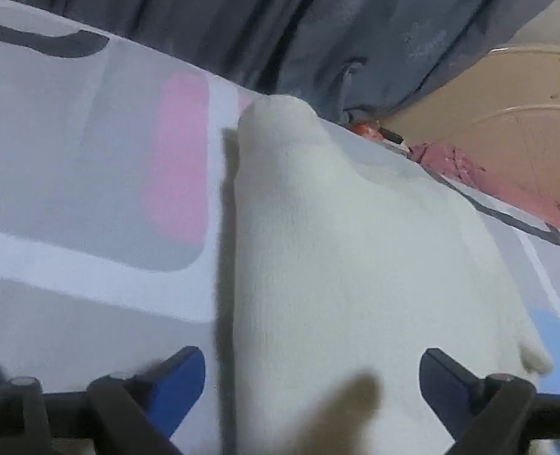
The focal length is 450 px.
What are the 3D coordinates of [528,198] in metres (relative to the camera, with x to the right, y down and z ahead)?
(0.975, -0.123, 1.596)

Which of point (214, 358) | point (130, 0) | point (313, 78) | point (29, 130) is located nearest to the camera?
point (214, 358)

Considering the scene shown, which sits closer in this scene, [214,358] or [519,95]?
[214,358]

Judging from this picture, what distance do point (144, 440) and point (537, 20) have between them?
152.5 centimetres

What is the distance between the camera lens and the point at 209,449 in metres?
0.15

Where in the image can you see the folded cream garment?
(326, 249)

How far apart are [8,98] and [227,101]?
6.40 inches

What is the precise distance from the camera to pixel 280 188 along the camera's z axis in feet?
0.72

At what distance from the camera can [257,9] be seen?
1.14 meters

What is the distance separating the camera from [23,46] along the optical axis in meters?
0.26

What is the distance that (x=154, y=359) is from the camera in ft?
0.55

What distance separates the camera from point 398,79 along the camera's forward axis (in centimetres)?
118.9

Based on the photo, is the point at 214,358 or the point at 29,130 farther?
the point at 29,130

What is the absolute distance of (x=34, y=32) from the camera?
27.6 cm

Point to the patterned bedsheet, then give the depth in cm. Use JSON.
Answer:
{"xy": [22, 152], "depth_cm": 20.3}

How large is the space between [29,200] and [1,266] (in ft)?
0.13

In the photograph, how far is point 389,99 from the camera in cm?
121.9

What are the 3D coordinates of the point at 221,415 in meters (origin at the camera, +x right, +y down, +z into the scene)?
(-0.023, 0.070, 0.159)

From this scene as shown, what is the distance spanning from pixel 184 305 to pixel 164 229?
4.3 cm
